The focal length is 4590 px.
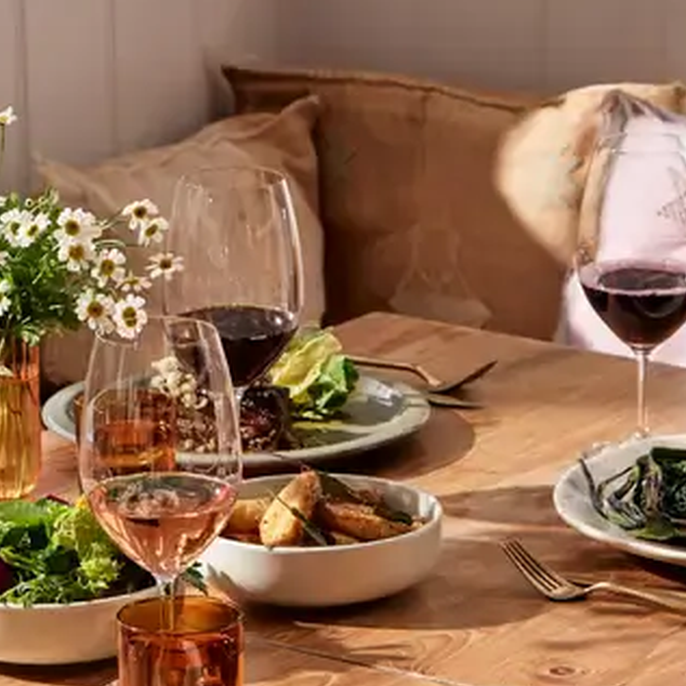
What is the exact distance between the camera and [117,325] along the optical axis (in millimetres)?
3346

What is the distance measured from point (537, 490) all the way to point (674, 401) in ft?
1.36

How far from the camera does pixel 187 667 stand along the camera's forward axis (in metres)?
2.83

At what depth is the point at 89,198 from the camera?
17.5 ft

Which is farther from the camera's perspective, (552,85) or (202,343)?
(552,85)

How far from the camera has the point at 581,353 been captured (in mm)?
4308

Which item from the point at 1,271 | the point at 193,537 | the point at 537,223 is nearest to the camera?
the point at 193,537

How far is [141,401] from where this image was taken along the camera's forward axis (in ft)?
9.78

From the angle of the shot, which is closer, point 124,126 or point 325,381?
point 325,381

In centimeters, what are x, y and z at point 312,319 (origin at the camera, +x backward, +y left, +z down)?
(-556, 4, -3)

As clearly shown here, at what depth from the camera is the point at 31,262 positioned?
3493mm

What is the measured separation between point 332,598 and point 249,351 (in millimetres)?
418

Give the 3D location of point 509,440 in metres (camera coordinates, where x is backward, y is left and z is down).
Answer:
(-3.90, -0.14, 0.08)

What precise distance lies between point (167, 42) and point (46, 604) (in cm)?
285

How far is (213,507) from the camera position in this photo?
2934 mm

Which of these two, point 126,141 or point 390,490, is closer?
point 390,490

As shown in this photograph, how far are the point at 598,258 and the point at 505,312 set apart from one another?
1.95 metres

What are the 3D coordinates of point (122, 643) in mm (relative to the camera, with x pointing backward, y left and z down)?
(-2852, 137, 187)

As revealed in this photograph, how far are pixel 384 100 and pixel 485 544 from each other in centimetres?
234

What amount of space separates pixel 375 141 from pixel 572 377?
160cm

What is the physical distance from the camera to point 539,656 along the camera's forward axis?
312cm

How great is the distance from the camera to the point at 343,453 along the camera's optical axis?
12.2ft

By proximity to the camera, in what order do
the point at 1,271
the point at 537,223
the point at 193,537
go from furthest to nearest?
the point at 537,223
the point at 1,271
the point at 193,537
